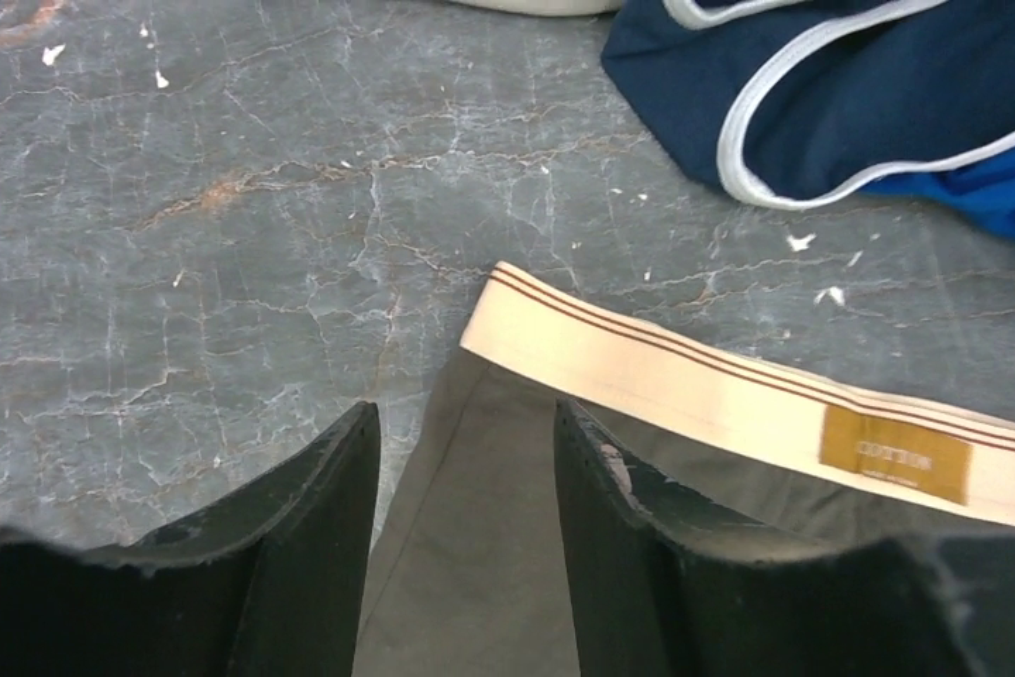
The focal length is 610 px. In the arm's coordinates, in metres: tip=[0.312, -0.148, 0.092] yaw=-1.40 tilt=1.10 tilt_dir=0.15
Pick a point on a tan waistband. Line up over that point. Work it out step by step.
Tan waistband: at (935, 454)
Going straight down, the gripper lands at: (460, 437)
Error right in the picture ≈ 0.177 m
Error up in the picture ≈ -0.008 m
Picture right, in the arm's axes = (cos(yaw), sin(yaw)) = (cos(-1.40), sin(-1.40)) = (0.170, -0.985)
Picture up, in the arm's axes = (-sin(yaw), cos(yaw)) = (0.985, 0.170)
Move = error right · picture right + error up · picture up = 0.177 · (0.170, -0.985) + (-0.008) · (0.985, 0.170) = (0.022, -0.176) m
Goal = tip + move = (0.312, -0.148) + (0.022, -0.176) = (0.334, -0.324) m
Length of the move = √(0.022² + (-0.176)²) = 0.177 m
Lined up to begin with (within 0.02 m)? 0.177 ≥ 0.02, so no
